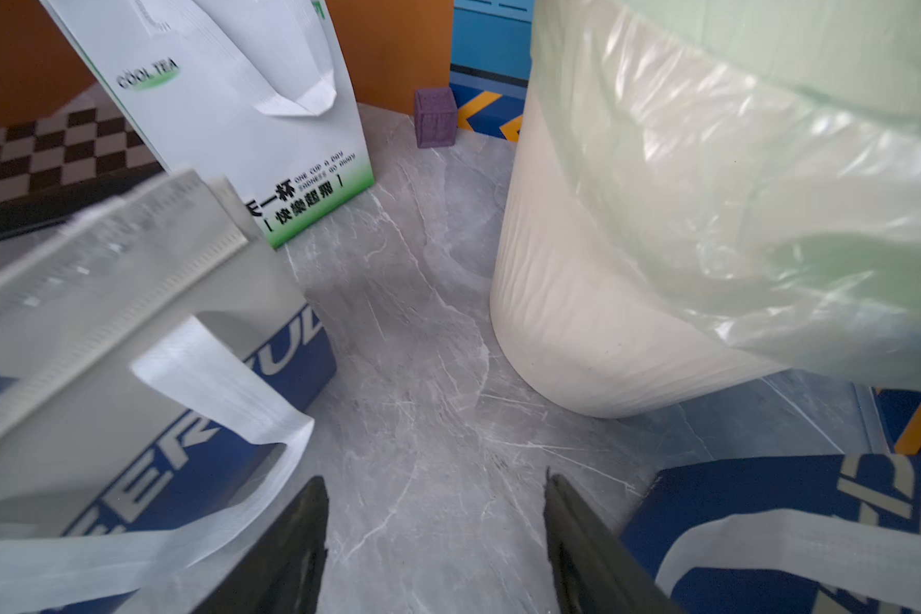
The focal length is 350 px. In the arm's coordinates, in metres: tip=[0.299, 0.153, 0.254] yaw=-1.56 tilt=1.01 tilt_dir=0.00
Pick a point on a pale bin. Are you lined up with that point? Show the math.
Pale bin: at (570, 295)
Going straight down, the gripper lands at: (433, 516)
Gap right in the image: about 0.082 m
Gap up in the image: about 0.109 m
Image right, in the arm's axes = (cos(yaw), sin(yaw)) = (cos(-1.56), sin(-1.56)) = (0.011, -1.000)
Image up, in the arm's axes = (-sin(yaw), cos(yaw)) = (1.000, 0.011)
Move = gap right * image right + gap up * image up = 0.082 * (0.011, -1.000) + 0.109 * (1.000, 0.011) = (0.110, -0.081) m
Target = tip + move = (0.299, 0.153) + (0.110, -0.081) = (0.409, 0.072) m
Length of the move = sqrt(0.110^2 + (-0.081)^2) = 0.137 m
Lined up (within 0.02 m)? 0.137 >= 0.02, so no
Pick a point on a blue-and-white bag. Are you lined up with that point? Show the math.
Blue-and-white bag: at (113, 344)
Going straight down, the gripper lands at: (433, 516)
Gap right in the image: about -0.110 m
Gap up in the image: about 0.040 m
Image right, in the arm's axes = (cos(yaw), sin(yaw)) = (cos(-1.56), sin(-1.56)) = (0.011, -1.000)
Image up, in the arm's axes = (-sin(yaw), cos(yaw)) = (1.000, 0.011)
Move = gap right * image right + gap up * image up = -0.110 * (0.011, -1.000) + 0.040 * (1.000, 0.011) = (0.039, 0.110) m
Target = tip + move = (0.299, 0.153) + (0.039, 0.110) = (0.338, 0.263) m
Length of the move = sqrt(0.039^2 + 0.110^2) = 0.117 m
Lined up (within 0.02 m)? 0.117 >= 0.02, so no
